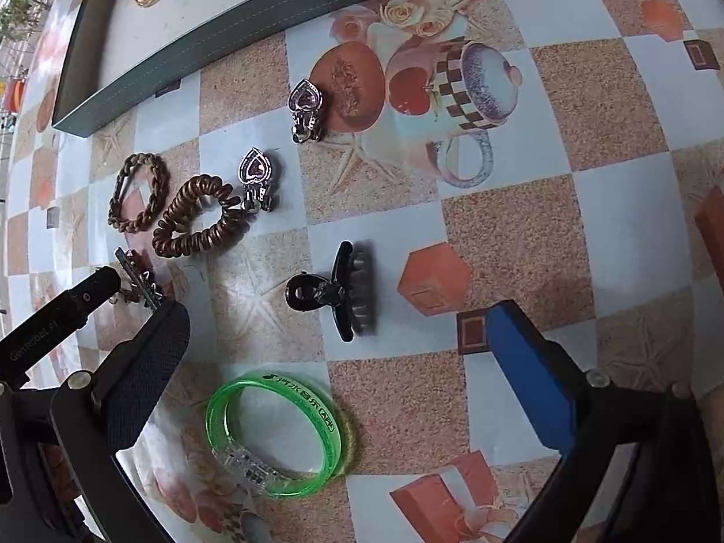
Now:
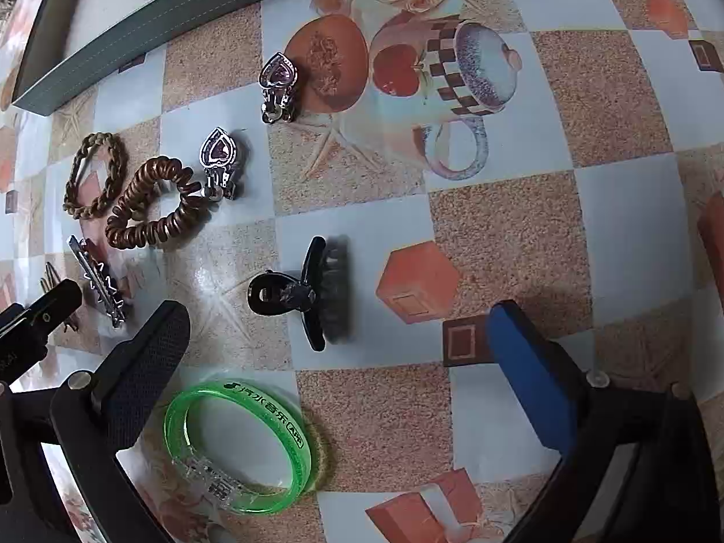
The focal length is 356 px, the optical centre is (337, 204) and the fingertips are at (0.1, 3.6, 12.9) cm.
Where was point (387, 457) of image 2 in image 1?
[410, 440]
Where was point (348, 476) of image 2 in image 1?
[374, 459]
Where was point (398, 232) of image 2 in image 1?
[415, 235]
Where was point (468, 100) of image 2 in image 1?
[474, 116]
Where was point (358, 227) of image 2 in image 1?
[380, 232]
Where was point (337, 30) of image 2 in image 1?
[356, 56]
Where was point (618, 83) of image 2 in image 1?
[614, 90]
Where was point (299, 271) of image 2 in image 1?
[330, 272]
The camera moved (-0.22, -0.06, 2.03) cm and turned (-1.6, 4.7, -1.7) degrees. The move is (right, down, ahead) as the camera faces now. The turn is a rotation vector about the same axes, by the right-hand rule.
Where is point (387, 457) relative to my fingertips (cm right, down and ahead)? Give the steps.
In image 1: (410, 440)
Lens distortion: too large to triangulate
Estimated depth ≈ 12.4 cm
Right of the camera ≈ 2.2 cm
Down from the camera ≈ 10.9 cm
Offset = (right, down, depth) − fingertips = (2.2, 10.9, 12.4) − (0.1, 3.6, 12.9) = (2.1, 7.3, -0.5) cm
Would closing now pinch that exact spot? no
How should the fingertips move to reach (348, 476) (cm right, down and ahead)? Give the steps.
In image 1: (374, 459)
Lens distortion: too large to triangulate
Estimated depth ≈ 12.6 cm
Right of the camera ≈ 0.5 cm
Down from the camera ≈ 12.3 cm
Offset = (right, down, depth) − fingertips = (0.5, 12.3, 12.6) − (0.1, 3.6, 12.9) = (0.4, 8.7, -0.3) cm
Would closing now pinch that exact spot? no
